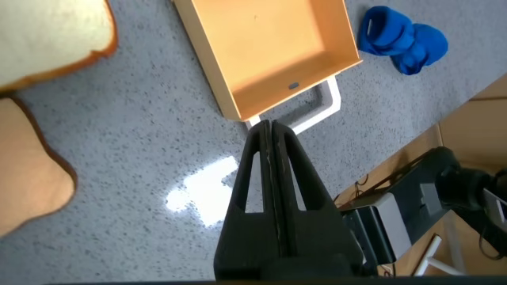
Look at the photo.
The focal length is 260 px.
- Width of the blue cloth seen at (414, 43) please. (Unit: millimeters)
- It's about 73 mm across.
